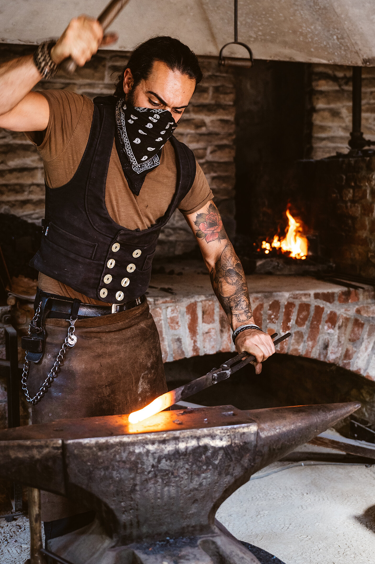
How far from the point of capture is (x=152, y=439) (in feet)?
3.80

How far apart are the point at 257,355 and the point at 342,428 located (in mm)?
2077

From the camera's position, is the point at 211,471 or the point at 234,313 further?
the point at 234,313

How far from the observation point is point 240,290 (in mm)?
2035

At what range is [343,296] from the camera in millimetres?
3092

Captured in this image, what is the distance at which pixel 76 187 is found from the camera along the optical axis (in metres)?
1.67

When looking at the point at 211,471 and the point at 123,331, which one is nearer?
the point at 211,471

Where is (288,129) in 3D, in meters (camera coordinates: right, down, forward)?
(0.69, -1.04, 4.16)

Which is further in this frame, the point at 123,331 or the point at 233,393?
the point at 233,393

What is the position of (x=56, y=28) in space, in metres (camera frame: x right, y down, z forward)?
(-0.53, -1.03, 2.44)

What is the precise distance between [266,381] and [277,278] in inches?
46.0

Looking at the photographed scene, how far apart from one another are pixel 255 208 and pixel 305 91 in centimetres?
82

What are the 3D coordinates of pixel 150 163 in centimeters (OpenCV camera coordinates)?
(-11, -34, 176)

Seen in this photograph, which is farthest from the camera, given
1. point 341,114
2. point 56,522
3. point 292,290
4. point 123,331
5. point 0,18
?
point 341,114

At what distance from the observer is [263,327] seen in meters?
3.02

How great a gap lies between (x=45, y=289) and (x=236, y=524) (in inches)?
59.5

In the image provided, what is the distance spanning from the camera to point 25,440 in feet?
3.68

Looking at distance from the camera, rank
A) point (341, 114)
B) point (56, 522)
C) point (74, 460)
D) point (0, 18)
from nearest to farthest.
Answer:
point (74, 460) < point (56, 522) < point (0, 18) < point (341, 114)

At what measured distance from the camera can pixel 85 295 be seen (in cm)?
178

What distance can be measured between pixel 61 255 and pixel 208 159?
97.4 inches

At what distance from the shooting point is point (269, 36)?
2719 millimetres

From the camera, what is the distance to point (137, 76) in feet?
5.89

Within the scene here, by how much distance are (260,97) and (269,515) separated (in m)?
2.75
